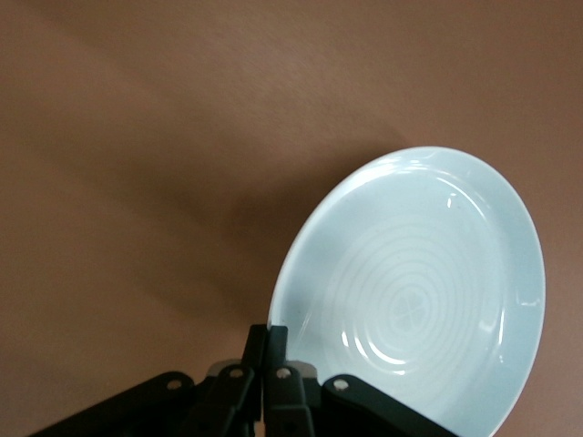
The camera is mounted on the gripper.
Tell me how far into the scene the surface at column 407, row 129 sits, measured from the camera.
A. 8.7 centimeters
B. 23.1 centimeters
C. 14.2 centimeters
B. 23.1 centimeters
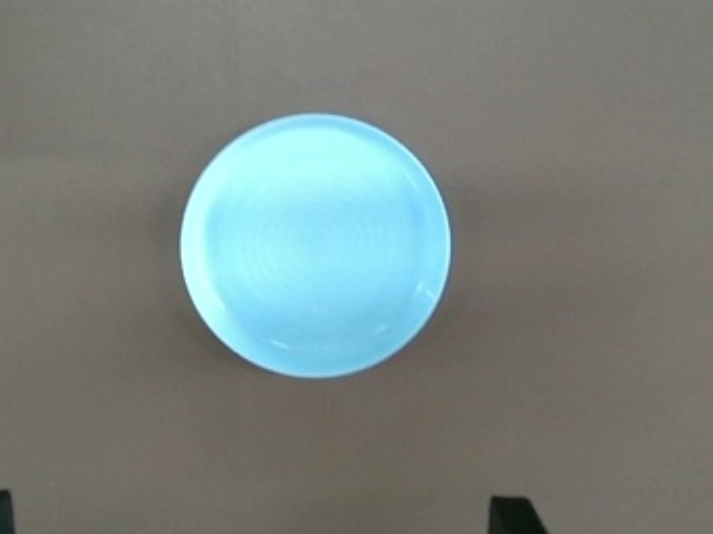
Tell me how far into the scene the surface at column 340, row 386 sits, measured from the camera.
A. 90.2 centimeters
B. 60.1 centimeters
B. 60.1 centimeters
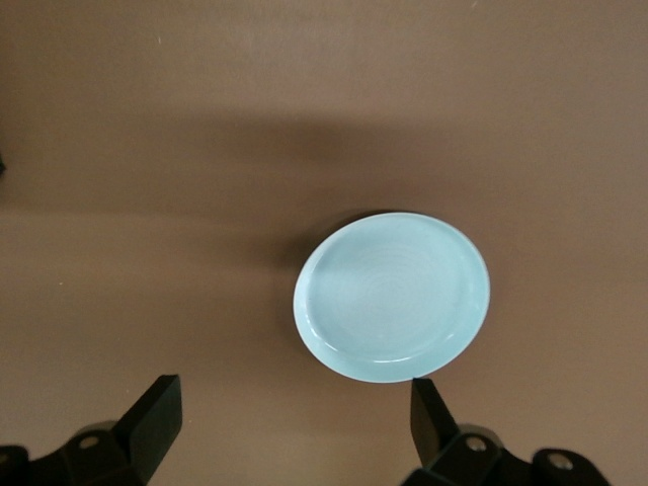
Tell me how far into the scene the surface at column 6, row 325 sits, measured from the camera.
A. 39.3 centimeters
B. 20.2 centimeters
A. 39.3 centimeters
